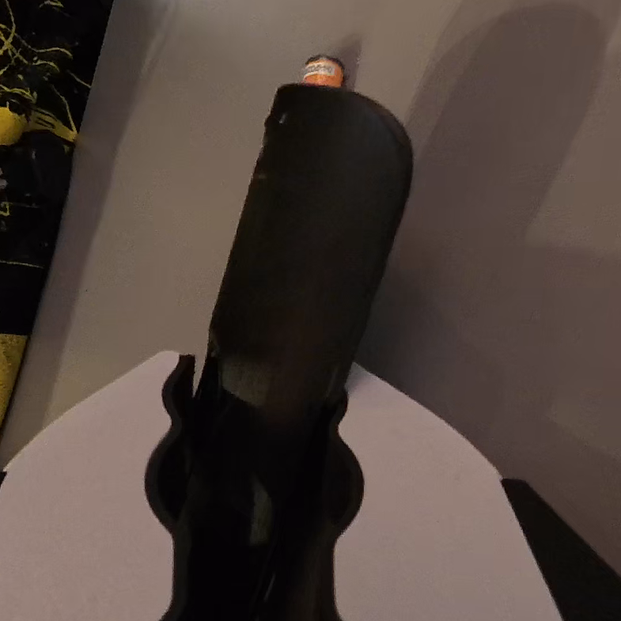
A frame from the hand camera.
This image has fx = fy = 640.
closer one (the spot at <445, 17>, the spot at <564, 490>): spot at <564, 490>
Distance (the spot at <445, 17>, the spot at <307, 283>) (inches): 3
3D dist the spot at <543, 243> to the spot at <17, 331> (inches): 10
